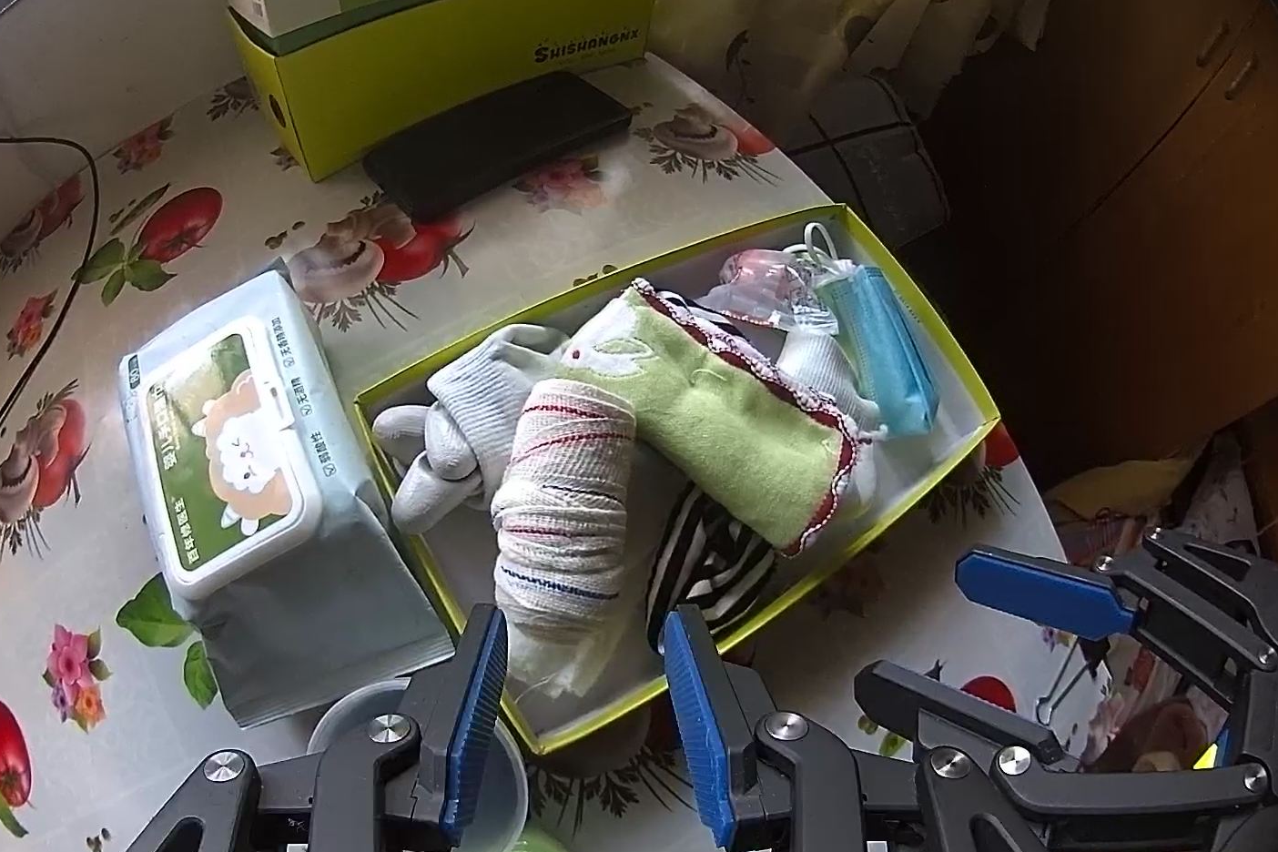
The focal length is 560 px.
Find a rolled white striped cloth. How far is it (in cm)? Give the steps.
Location: (562, 497)
Edges: (497, 537), (625, 543)
Apparent span = √((625 - 497)² + (543 - 537)²) = 128 px
True span ≈ 4.0 cm
Distance from the camera = focal length · true span / apparent span = 560 · 4.0 / 128 = 17.5 cm
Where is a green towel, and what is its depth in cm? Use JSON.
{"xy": [728, 423], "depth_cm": 18.7}
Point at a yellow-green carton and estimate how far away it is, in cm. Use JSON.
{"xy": [447, 60], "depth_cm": 26.2}
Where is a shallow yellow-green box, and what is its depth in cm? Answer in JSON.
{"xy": [962, 364], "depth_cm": 24.9}
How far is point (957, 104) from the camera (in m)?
0.553
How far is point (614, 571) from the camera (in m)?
0.176
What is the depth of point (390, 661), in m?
0.186
